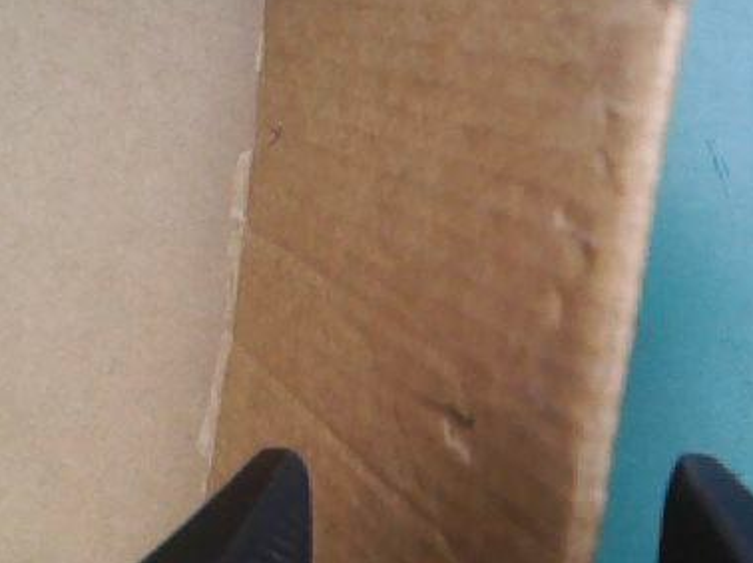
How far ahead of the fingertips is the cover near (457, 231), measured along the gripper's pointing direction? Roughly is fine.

1 centimeter

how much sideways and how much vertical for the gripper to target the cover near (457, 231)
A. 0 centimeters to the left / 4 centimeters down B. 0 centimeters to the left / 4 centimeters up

B

